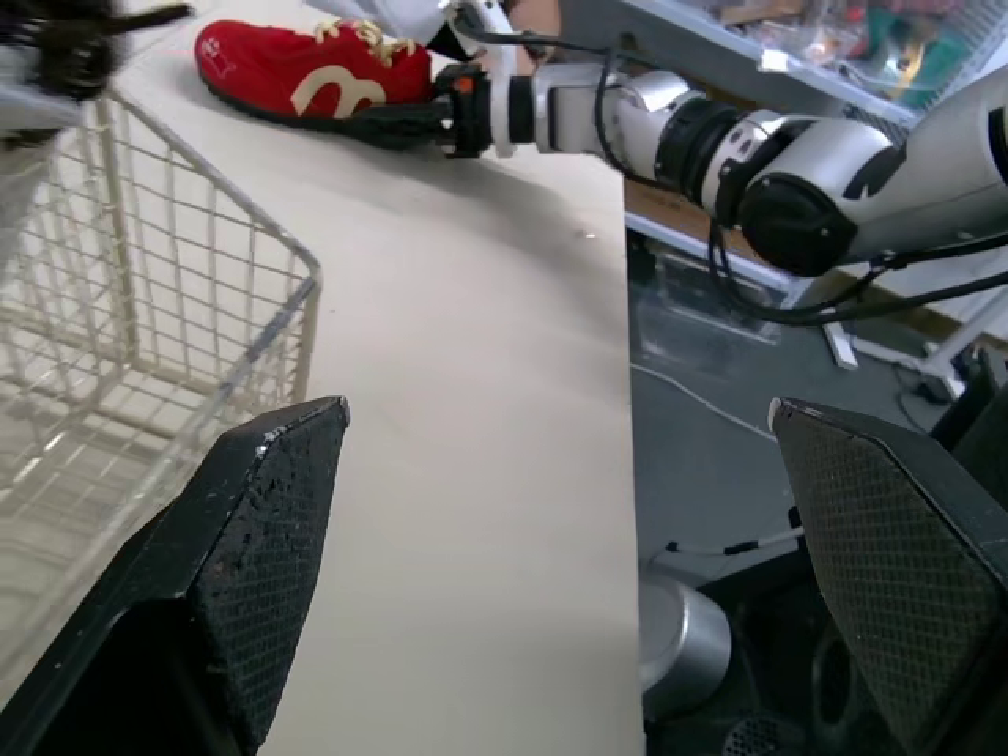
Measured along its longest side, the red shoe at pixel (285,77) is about 6in.
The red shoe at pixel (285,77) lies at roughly 17in from the camera.
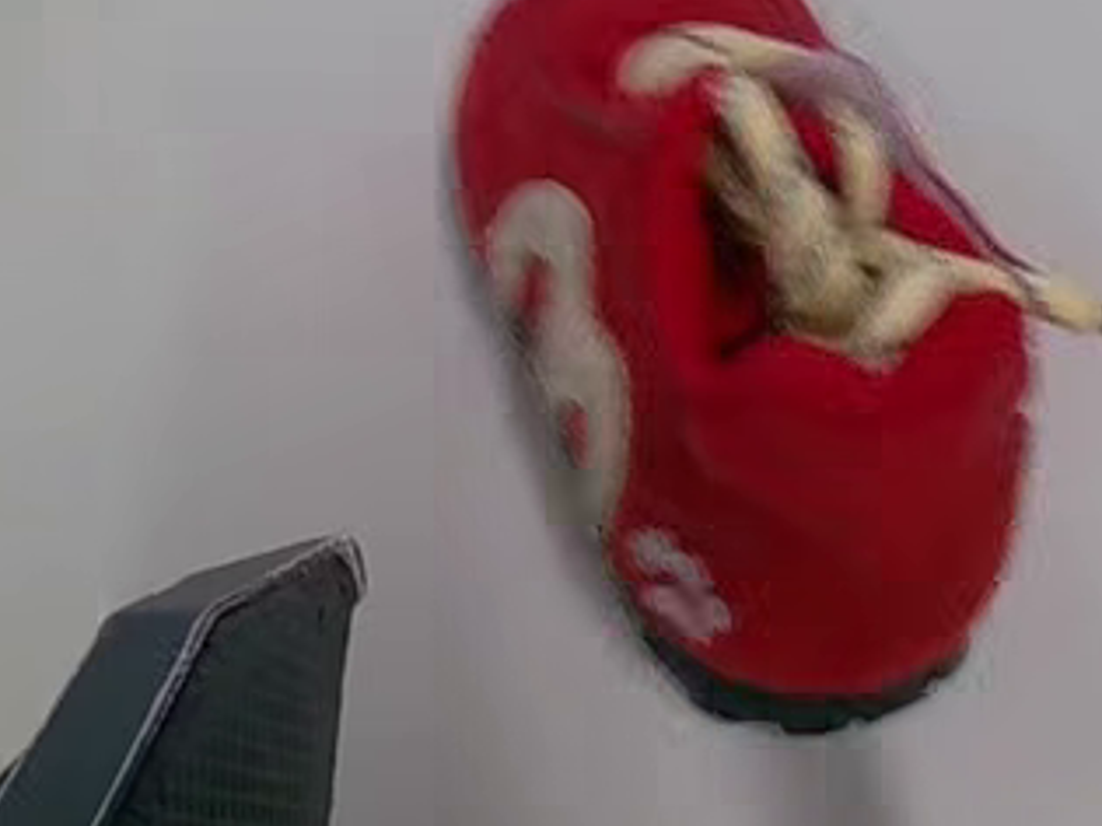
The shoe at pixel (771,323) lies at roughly 7in from the camera.
